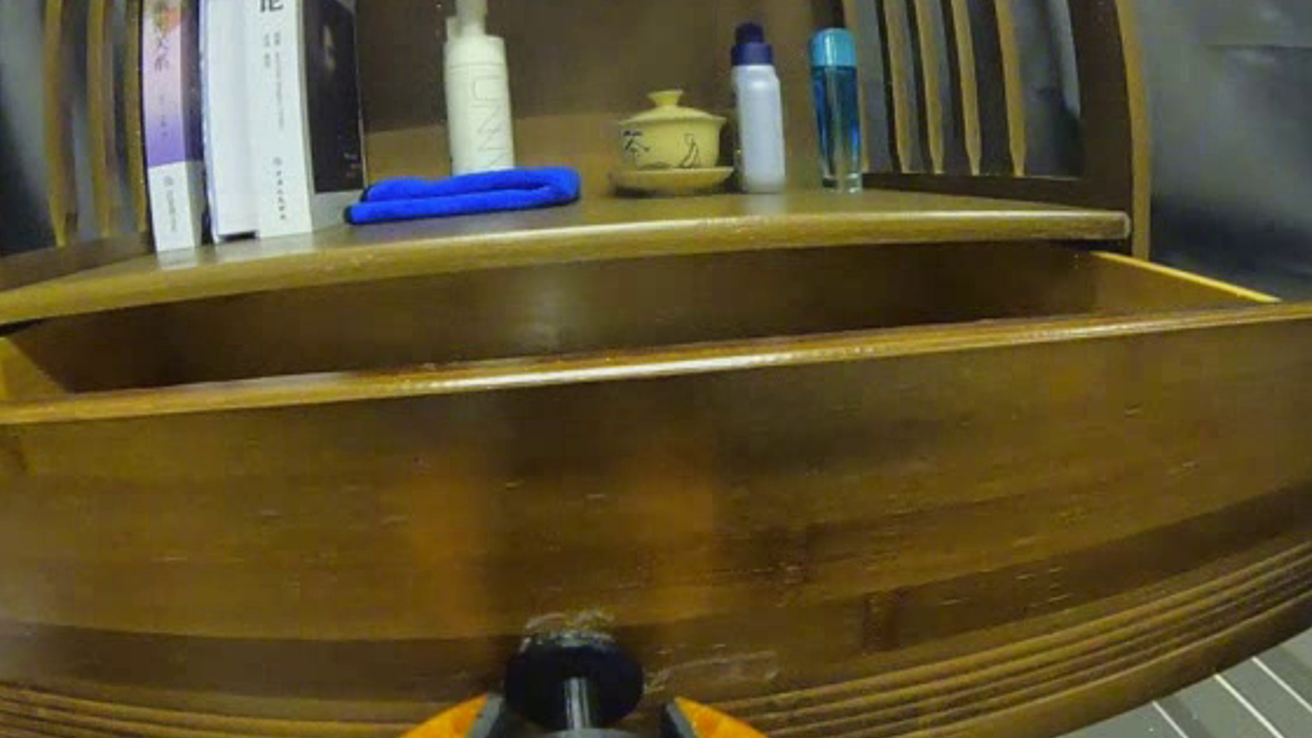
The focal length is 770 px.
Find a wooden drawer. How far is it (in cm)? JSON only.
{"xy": [565, 502], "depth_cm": 14.5}
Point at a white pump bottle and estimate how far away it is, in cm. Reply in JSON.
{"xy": [474, 80], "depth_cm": 46.8}
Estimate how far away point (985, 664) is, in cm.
16.2
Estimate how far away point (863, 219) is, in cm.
27.3
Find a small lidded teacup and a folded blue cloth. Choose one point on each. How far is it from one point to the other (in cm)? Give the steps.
Small lidded teacup: pixel (675, 139), depth: about 47.9 cm
Folded blue cloth: pixel (467, 197), depth: about 44.8 cm
Difference across the image: about 14.3 cm
Depth difference = 47.9 - 44.8 = 3.1 cm
Straight-line distance = sqrt(difference across the image^2 + depth difference^2) = sqrt(14.3^2 + 3.1^2) = 14.6 cm
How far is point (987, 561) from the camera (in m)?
0.155
